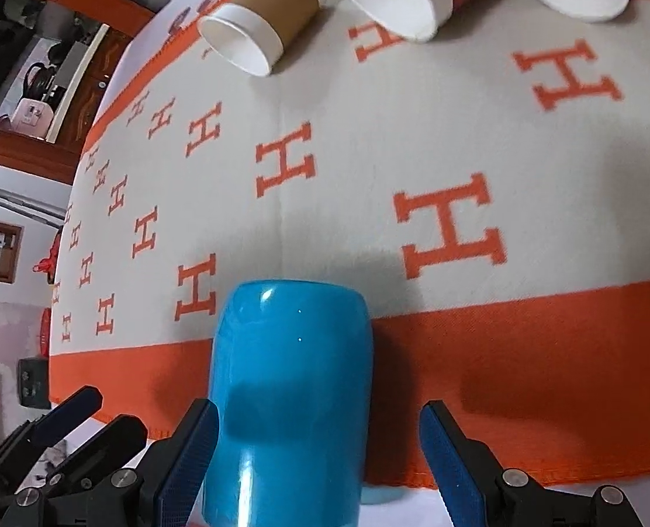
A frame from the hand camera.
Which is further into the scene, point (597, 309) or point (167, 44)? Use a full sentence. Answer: Comparing how far point (597, 309) and point (167, 44) are from the camera, the farther is point (167, 44).
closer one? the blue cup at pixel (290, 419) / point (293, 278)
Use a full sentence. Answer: Checking the blue cup at pixel (290, 419) against point (293, 278), the one with less depth is the blue cup at pixel (290, 419).
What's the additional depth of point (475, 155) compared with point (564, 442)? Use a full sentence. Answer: Measured from the camera, point (475, 155) sits behind point (564, 442) by 2.0 inches.
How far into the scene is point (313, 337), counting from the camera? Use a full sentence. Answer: The estimated depth of point (313, 337) from the camera is 4.9 inches.
